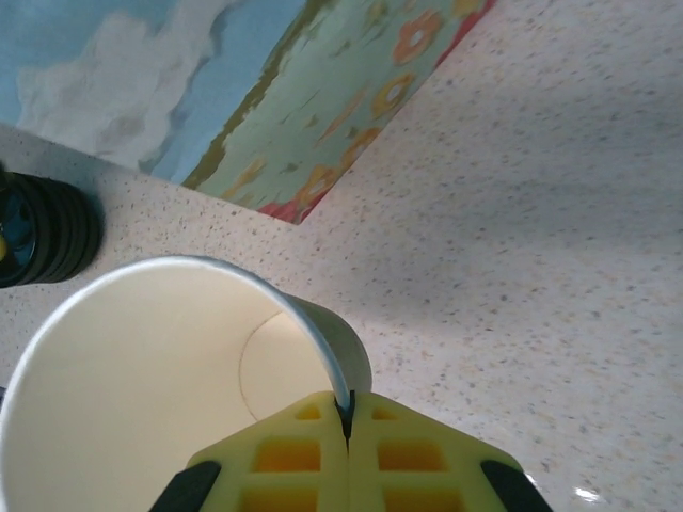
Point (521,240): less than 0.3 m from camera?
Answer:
yes
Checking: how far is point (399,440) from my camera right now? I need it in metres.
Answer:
Roughly 0.070 m from the viewpoint.
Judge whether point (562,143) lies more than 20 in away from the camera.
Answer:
no
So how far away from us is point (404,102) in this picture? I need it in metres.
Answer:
I'd say 0.283 m.
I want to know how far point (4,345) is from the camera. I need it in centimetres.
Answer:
40.2 cm from the camera.
